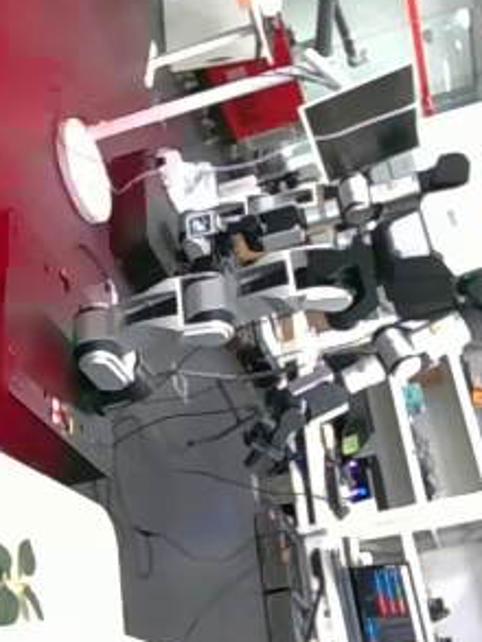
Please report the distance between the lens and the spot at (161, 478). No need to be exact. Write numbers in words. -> Three hundred fifty-seven centimetres
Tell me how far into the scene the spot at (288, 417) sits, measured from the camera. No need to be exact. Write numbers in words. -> Two hundred nine centimetres
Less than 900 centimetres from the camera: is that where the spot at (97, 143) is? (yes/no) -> Yes
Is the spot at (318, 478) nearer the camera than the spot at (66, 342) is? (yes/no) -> No
